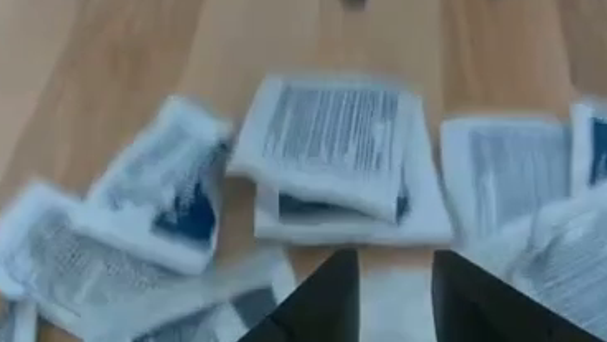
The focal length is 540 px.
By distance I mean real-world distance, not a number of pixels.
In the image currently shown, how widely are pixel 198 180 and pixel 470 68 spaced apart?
0.095m

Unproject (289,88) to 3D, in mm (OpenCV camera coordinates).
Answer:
(-4, -25, 163)

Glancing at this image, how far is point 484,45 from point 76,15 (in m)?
0.145

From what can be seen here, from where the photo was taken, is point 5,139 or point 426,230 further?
point 5,139

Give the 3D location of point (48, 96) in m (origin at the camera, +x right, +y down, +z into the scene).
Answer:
(-0.082, -0.024, 0.180)

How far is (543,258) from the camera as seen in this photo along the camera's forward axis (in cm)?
12.9

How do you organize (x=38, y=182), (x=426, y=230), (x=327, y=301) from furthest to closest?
(x=38, y=182)
(x=426, y=230)
(x=327, y=301)

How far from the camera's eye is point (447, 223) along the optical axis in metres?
0.142

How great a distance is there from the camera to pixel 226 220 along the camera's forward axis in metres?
0.147

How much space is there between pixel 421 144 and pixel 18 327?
0.116m

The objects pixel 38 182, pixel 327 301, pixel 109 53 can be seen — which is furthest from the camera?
pixel 109 53

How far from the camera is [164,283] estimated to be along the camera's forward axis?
0.453 ft

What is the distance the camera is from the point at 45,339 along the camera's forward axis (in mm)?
136

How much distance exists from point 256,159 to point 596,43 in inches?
4.91

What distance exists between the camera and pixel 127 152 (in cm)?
16.2

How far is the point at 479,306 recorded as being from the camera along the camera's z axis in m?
0.076

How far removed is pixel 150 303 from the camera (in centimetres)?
13.6

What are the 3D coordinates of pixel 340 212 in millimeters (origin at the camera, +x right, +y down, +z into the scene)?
(10, 11, 143)

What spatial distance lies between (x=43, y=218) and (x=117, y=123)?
0.037m

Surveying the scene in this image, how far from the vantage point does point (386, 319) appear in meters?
0.130

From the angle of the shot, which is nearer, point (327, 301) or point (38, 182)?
point (327, 301)

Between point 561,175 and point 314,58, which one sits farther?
point 314,58

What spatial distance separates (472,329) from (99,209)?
0.109 m
